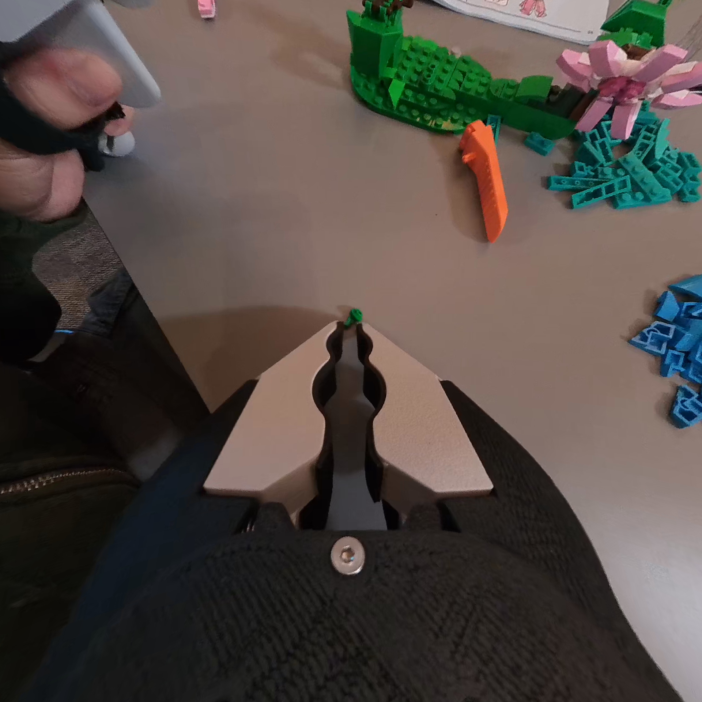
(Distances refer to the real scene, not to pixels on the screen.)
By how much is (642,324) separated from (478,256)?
0.093m

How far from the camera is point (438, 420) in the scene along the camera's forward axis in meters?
0.081

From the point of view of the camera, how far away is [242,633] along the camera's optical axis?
4.2 cm

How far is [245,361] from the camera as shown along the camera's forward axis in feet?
0.498

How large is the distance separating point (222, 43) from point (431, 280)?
0.713 ft

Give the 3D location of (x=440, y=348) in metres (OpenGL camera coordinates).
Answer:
(0.047, 0.001, -0.155)

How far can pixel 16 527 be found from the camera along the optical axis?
11.5 centimetres

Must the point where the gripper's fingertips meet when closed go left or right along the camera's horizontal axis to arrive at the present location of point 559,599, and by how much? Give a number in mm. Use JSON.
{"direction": "right", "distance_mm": 32}

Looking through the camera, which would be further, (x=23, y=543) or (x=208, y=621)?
(x=23, y=543)

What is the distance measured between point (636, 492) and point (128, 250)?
288 millimetres

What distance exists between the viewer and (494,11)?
206 mm

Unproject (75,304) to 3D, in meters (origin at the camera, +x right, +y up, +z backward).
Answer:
(-0.824, 0.138, -0.880)

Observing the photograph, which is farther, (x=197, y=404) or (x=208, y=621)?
(x=197, y=404)

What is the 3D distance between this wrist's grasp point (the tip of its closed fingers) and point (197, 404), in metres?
0.175

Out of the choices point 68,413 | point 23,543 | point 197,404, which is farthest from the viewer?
point 197,404

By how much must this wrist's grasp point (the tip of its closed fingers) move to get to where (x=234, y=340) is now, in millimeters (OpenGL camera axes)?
(-61, -8, -1)

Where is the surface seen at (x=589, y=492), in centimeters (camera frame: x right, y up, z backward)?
(11.3, -6.7, -13.9)

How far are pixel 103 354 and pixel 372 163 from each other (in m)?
0.251

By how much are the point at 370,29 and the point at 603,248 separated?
0.564 feet

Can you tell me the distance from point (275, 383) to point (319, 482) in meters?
0.035

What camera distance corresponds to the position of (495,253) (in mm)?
167

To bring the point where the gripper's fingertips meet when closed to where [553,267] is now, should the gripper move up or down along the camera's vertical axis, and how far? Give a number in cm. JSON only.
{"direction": "up", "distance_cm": 3.3}

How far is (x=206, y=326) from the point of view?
155 millimetres

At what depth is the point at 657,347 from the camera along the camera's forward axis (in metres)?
0.153

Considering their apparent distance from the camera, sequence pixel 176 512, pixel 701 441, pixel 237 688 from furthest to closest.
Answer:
pixel 701 441, pixel 176 512, pixel 237 688

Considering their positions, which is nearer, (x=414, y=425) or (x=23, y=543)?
(x=414, y=425)

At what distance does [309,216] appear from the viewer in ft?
0.561
